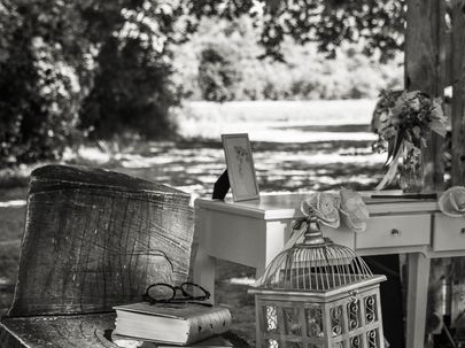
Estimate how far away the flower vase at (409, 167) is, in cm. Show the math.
Edge pixels: (411, 146), (411, 193)
Physical span ≈ 21.4 cm
Span in pixels = 193 − 146 = 47 px
Focal length ≈ 1030 px
Distance = focal length × physical span ÷ span in pixels = 1030 × 21.4 ÷ 47 = 469.0 cm
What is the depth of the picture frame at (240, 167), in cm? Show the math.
Edge pixels: (234, 133), (246, 201)
Physical span ≈ 29.5 cm
Span in pixels = √((246 − 234)² + (201 − 133)²) = 69 px
Distance = focal length × physical span ÷ span in pixels = 1030 × 29.5 ÷ 69 = 440.4 cm
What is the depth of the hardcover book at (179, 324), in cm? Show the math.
Edge pixels: (114, 324), (231, 324)
Physical span ≈ 39.0 cm
Span in pixels = 231 − 114 = 117 px
Distance = focal length × physical span ÷ span in pixels = 1030 × 39.0 ÷ 117 = 343.3 cm
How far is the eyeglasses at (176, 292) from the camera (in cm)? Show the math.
Edge pixels: (142, 295), (210, 293)
Physical span ≈ 26.3 cm
Span in pixels = √((210 − 142)² + (295 − 293)²) = 68 px
Distance = focal length × physical span ÷ span in pixels = 1030 × 26.3 ÷ 68 = 398.4 cm
